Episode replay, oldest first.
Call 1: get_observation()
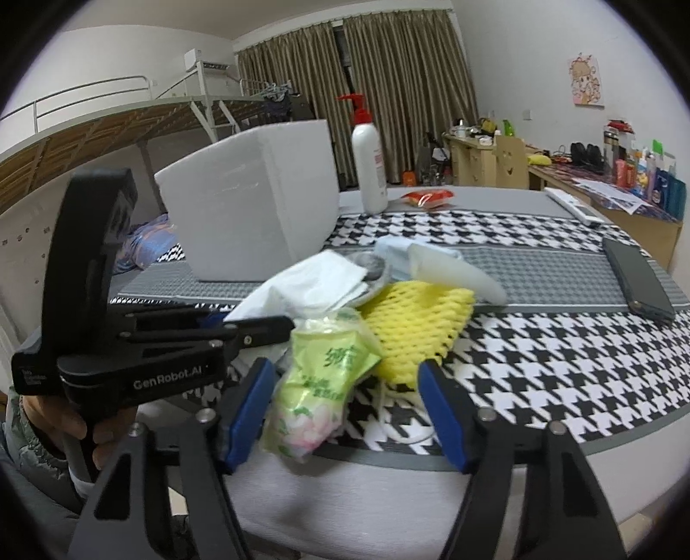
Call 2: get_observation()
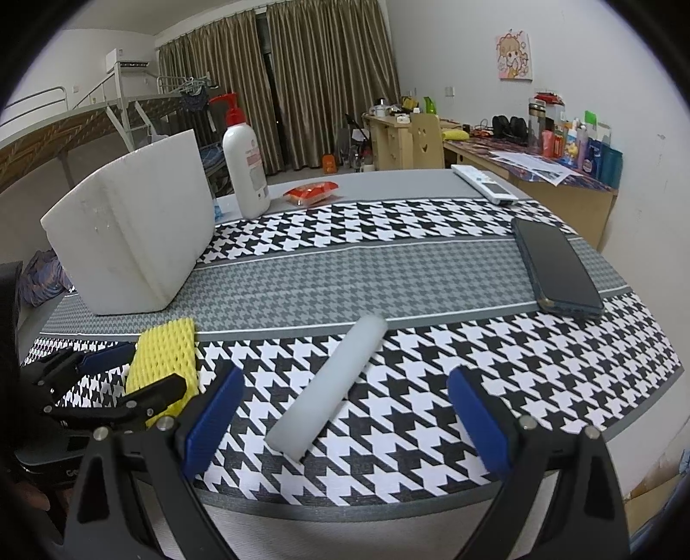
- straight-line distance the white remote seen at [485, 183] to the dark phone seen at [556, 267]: 224 mm.
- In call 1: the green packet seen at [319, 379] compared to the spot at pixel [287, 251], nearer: The green packet seen at [319, 379].
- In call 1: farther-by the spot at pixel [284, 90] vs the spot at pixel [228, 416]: 2273 mm.
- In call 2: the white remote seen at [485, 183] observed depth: 356 mm.
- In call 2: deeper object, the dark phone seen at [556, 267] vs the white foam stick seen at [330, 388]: The dark phone.
